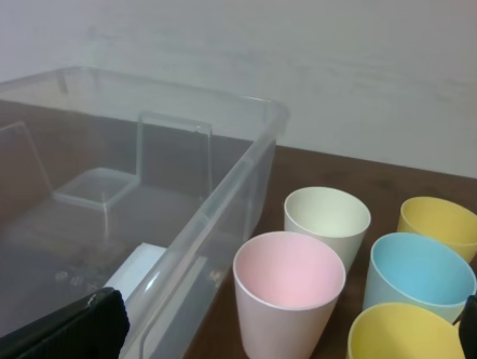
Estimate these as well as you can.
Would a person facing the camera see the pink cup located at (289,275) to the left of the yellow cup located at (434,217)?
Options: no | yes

no

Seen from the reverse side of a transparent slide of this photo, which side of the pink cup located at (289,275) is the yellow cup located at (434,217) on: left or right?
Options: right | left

left

